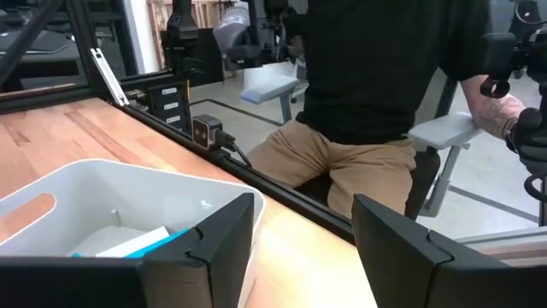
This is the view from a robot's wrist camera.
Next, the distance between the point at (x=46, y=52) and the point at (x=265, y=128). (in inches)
81.6 inches
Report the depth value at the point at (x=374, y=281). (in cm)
8.5 centimetres
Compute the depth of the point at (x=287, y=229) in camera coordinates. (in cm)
31.6 centimetres
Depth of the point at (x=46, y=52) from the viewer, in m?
0.829 metres
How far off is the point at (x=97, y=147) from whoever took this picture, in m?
0.468 metres
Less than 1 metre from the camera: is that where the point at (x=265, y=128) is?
no
